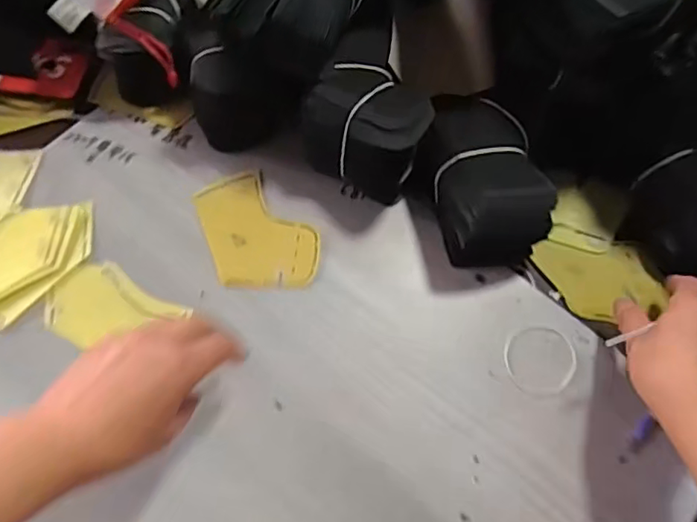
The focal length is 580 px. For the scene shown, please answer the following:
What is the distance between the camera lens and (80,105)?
1.898 ft

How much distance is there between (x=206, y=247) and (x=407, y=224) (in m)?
0.187

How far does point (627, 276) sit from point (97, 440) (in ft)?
1.543

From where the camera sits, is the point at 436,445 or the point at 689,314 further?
the point at 436,445

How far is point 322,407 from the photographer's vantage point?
480mm

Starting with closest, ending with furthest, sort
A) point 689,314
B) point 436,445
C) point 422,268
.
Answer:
1. point 689,314
2. point 436,445
3. point 422,268

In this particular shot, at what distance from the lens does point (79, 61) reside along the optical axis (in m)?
0.578

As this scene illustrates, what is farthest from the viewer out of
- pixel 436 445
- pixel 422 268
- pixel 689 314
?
pixel 422 268

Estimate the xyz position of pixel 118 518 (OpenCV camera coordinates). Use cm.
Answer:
(-17.5, 19.6, 43.4)

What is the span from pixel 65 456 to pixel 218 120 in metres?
0.330

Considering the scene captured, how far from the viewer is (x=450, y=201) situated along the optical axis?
0.493m

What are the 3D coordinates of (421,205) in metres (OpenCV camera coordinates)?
(0.069, -0.052, 0.554)

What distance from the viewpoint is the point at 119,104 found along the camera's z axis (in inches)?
22.76

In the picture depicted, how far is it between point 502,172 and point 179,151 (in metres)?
0.307

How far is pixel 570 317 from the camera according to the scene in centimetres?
51.5

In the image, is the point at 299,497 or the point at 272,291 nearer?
the point at 299,497

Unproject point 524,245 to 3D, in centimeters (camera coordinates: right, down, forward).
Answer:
(15.4, -1.3, 52.2)

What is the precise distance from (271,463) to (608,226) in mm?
376

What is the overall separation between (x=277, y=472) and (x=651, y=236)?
1.268 ft

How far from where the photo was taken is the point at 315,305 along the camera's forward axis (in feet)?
1.674

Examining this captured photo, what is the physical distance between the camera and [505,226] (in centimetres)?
49.3

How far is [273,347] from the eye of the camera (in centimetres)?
49.2

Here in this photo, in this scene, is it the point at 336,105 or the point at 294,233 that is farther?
the point at 294,233
